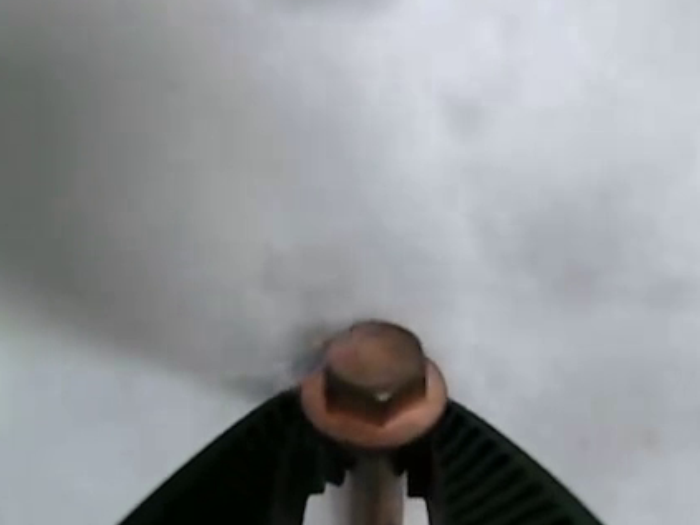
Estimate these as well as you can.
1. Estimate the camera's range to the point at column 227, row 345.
5.4 in
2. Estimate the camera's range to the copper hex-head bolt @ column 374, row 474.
4.7 in
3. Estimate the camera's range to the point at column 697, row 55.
4.0 in
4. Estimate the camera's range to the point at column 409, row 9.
4.1 in
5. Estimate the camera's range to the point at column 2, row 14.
4.4 in
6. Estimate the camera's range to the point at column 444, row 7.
4.1 in
